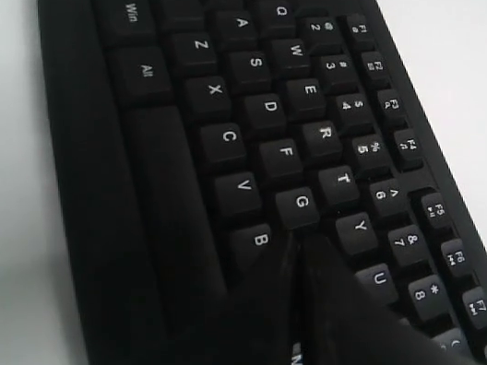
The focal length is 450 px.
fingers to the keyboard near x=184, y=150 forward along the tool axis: 4.2 cm
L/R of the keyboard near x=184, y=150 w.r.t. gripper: left
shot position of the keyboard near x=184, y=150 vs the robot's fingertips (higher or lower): higher
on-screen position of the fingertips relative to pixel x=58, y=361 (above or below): above
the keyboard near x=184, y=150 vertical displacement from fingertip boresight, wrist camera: up 2.4 cm
